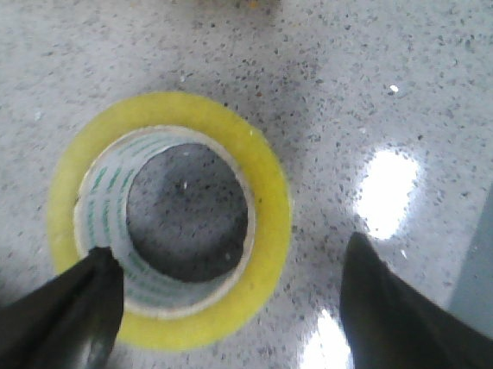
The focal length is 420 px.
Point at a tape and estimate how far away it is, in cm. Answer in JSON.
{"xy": [198, 321], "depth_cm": 18.1}
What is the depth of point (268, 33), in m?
0.224
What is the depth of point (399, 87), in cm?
21.3
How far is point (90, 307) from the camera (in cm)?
8.9
